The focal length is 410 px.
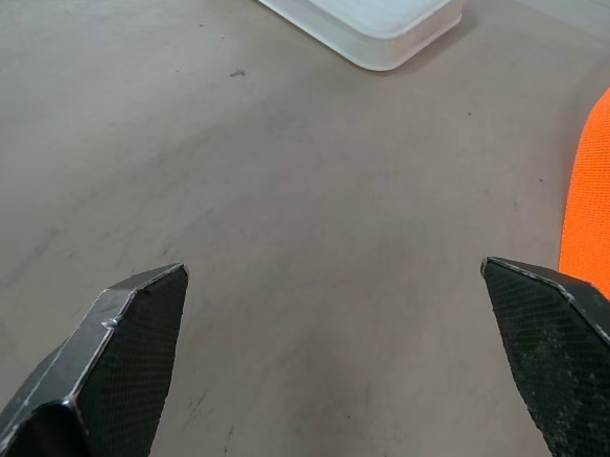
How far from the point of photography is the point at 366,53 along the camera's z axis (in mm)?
213

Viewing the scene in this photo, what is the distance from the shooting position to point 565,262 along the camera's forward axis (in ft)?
0.524

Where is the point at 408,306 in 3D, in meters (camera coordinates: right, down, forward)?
(0.037, 0.028, 0.146)

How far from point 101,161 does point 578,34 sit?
0.272 m

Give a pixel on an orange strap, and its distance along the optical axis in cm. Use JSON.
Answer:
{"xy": [597, 187], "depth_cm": 16.5}

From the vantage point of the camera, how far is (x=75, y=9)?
0.749 feet

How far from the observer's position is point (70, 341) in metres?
0.065

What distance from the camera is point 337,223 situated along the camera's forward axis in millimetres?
164

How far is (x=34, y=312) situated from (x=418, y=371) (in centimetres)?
12.9

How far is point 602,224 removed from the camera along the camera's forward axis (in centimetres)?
16.0

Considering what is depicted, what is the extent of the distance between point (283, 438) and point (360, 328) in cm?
4.3

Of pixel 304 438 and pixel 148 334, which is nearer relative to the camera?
pixel 148 334

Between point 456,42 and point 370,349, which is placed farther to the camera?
point 456,42

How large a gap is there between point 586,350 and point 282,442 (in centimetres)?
8.8

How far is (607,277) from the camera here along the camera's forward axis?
152mm

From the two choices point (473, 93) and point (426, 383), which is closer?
point (426, 383)

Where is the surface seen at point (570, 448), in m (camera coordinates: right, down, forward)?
(0.045, 0.037, 0.070)

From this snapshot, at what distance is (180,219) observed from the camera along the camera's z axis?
0.160 metres
